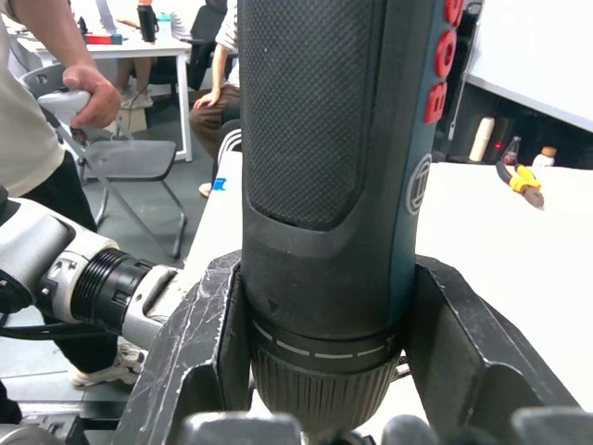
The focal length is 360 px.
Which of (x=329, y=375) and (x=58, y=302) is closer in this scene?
(x=329, y=375)

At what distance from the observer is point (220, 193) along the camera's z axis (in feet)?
1.70

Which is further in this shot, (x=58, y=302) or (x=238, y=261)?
(x=58, y=302)

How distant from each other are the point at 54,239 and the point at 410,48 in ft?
0.86

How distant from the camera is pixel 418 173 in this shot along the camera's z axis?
0.06 m

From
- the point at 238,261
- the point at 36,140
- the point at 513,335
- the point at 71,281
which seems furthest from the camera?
the point at 36,140

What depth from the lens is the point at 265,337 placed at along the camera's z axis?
76 mm

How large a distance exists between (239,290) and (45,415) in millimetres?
1027

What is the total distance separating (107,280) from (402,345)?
20.9 cm

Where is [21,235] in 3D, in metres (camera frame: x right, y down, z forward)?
(-0.179, 0.011, 0.232)

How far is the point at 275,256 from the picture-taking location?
67 millimetres

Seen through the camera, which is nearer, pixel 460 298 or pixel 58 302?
pixel 460 298

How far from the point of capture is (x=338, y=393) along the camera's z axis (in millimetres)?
78

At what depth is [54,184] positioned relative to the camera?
717 mm

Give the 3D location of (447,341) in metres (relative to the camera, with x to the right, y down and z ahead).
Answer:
(0.027, 0.022, 0.065)

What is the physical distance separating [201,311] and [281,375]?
2.5 centimetres

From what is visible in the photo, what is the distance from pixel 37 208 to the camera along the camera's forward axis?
0.818 feet

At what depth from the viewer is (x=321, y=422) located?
0.09 metres

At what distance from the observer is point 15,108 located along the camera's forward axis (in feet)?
1.95

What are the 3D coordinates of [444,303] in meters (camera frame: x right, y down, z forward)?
(0.027, 0.016, 0.067)

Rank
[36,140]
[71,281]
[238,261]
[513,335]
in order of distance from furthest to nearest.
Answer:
[36,140], [71,281], [238,261], [513,335]

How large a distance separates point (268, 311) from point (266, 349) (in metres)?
0.01

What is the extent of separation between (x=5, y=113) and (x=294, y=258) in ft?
2.36
